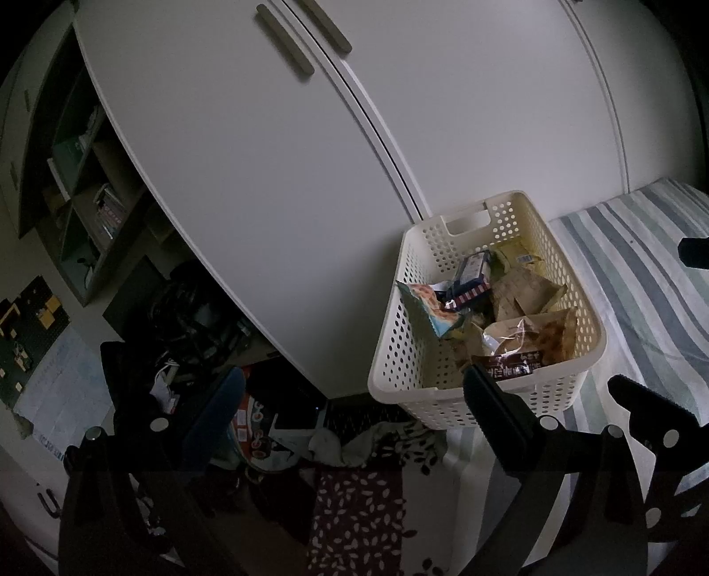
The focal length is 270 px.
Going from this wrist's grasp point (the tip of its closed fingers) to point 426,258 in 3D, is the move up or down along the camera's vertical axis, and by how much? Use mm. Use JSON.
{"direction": "up", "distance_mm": 86}

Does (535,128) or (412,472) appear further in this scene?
(412,472)

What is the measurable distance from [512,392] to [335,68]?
43.4cm

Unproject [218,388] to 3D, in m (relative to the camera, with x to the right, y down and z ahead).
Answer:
(-0.048, 0.036, 0.086)

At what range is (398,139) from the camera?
1.161 feet

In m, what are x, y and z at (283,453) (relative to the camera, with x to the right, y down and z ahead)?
(-0.262, 0.624, 0.895)

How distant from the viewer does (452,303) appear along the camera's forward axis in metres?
0.281

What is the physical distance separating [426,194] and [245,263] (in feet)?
1.219

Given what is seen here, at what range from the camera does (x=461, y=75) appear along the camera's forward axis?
0.275 meters

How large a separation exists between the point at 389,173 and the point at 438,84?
162mm

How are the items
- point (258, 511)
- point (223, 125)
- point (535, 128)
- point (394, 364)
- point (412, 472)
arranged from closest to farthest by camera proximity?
point (394, 364) < point (535, 128) < point (223, 125) < point (412, 472) < point (258, 511)

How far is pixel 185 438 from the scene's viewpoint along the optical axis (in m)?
0.061

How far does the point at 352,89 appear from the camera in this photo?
31.3cm

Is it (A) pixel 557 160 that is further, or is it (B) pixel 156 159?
(B) pixel 156 159

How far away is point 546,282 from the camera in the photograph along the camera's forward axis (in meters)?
0.207

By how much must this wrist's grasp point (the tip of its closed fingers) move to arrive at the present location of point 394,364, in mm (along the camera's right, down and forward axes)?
(41, 37, 126)

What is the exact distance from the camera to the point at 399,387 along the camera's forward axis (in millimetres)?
249

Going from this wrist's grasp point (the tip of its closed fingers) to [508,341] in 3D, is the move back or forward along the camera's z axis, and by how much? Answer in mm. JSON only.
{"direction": "forward", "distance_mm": 63}

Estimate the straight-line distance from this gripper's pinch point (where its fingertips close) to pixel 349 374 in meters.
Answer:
0.602

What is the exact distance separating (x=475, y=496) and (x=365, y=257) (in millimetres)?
403

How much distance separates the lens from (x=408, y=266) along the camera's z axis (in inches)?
13.99

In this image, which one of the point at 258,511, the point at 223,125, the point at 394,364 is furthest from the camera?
the point at 258,511

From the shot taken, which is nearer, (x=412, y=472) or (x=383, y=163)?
(x=383, y=163)

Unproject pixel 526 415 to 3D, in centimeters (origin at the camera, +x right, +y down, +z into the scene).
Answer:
(5.5, 4.0, 6.7)

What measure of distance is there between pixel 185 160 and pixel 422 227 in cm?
44.2

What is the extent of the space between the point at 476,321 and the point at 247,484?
3.476 feet

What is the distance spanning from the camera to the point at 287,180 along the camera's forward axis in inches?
16.31
